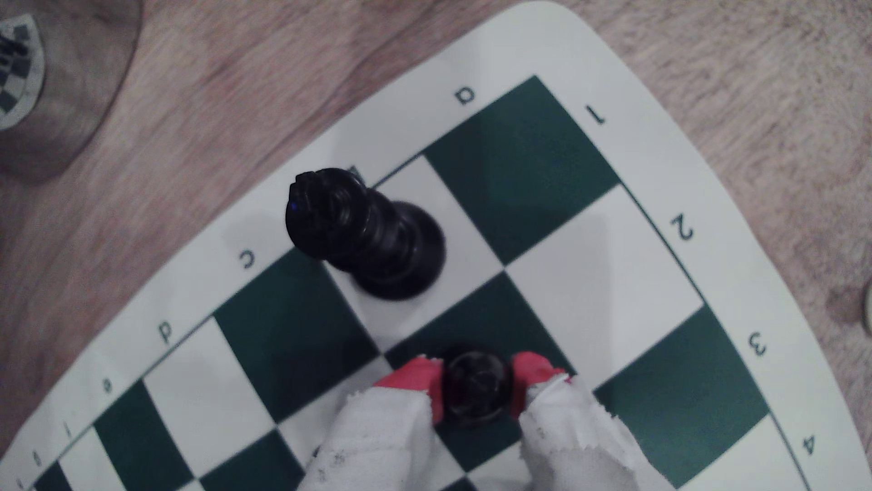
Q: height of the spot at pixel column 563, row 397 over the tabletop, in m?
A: 0.036 m
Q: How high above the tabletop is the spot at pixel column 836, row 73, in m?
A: 0.000 m
